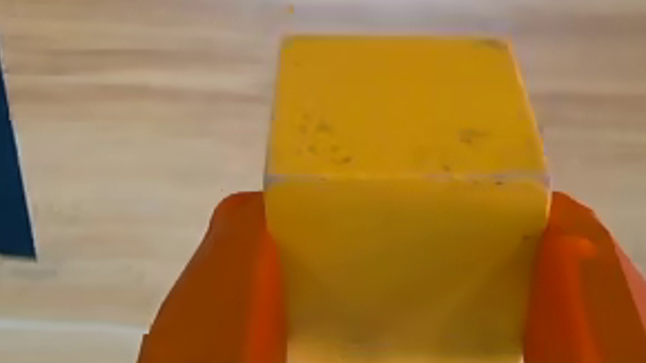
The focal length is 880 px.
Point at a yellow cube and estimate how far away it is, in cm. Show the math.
Position in the image: (406, 172)
Edge pixels: (266, 201), (549, 201)
Size in the image = 549 − 266 = 283 px
True size ≈ 4.1 cm
Distance from the camera = focal length × true size ÷ size in the image = 880 × 4.1 ÷ 283 = 12.7 cm
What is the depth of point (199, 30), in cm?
23.7
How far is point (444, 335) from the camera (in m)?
0.14
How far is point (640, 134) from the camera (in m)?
0.25
